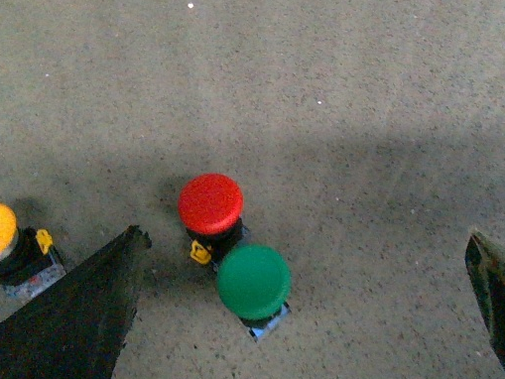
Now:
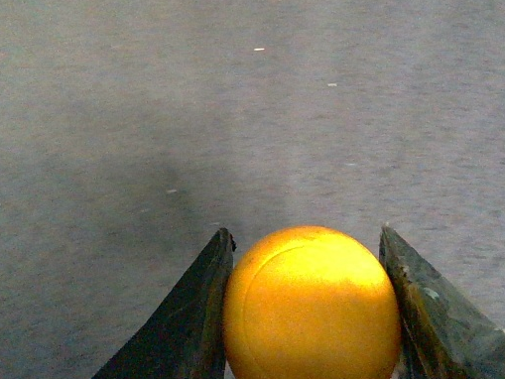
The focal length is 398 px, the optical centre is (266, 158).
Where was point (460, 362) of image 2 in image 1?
on the gripper
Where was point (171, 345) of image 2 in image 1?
on the gripper
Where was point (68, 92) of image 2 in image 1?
out of view
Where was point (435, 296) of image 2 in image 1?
on the gripper
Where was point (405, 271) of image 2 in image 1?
on the gripper
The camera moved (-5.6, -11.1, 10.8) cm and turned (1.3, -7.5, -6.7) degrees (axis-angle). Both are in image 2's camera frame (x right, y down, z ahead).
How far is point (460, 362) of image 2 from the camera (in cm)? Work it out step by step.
In image 1: it moves with the camera, so can't triangulate
Estimated depth: about 6.3 cm
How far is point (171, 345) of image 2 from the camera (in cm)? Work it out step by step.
In image 1: it moves with the camera, so can't triangulate
Estimated depth: about 6.2 cm
